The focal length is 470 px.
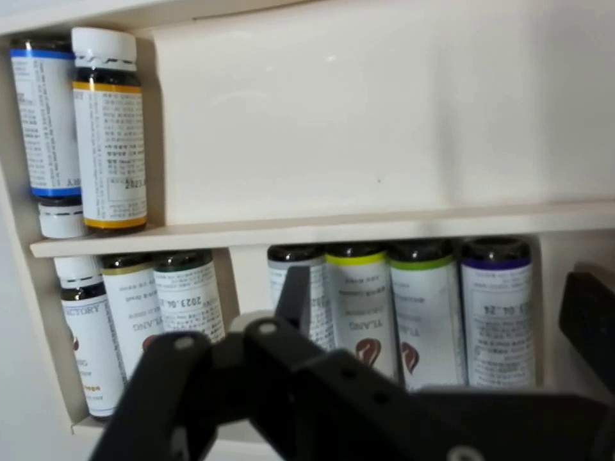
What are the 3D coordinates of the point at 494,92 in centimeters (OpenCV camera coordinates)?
(6.8, -5.0, 16.5)

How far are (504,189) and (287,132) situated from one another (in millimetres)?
89

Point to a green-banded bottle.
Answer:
(428, 314)

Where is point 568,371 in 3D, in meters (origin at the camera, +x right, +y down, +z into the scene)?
(0.102, 0.055, 0.175)

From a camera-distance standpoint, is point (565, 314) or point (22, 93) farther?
point (22, 93)

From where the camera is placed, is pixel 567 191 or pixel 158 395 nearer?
pixel 158 395

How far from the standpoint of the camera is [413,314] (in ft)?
0.558

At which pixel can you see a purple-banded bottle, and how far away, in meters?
(497, 314), 0.159 meters

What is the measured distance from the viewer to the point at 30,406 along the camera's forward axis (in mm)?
283

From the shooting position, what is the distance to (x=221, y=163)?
20.8 cm

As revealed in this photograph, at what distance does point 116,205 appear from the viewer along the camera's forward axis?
0.204 meters

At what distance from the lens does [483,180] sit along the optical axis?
0.171m

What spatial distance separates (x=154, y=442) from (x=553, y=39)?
16.7 centimetres

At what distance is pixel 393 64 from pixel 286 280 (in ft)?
0.304

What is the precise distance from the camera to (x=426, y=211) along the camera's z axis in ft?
0.590

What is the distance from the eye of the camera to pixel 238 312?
22.2 centimetres

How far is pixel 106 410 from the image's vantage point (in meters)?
0.227

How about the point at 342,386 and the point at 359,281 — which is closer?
the point at 342,386

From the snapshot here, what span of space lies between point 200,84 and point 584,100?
149 mm
